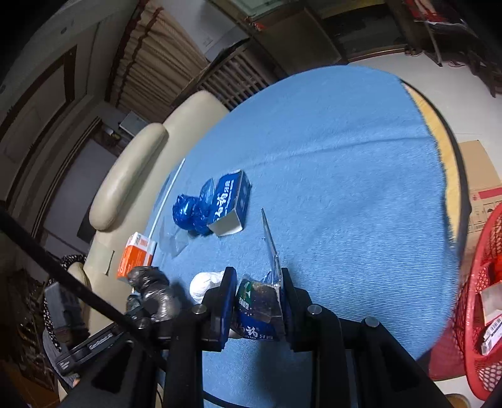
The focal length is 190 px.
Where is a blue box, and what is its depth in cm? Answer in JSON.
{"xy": [230, 201], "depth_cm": 25.4}
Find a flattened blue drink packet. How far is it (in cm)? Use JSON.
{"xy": [257, 310], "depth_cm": 9.3}
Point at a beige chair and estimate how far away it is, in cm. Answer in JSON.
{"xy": [131, 175], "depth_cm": 62.2}
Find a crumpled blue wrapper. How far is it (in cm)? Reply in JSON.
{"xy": [188, 213], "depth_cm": 30.6}
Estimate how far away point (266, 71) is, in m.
1.53
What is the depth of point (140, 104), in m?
3.02
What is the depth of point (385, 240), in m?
0.13
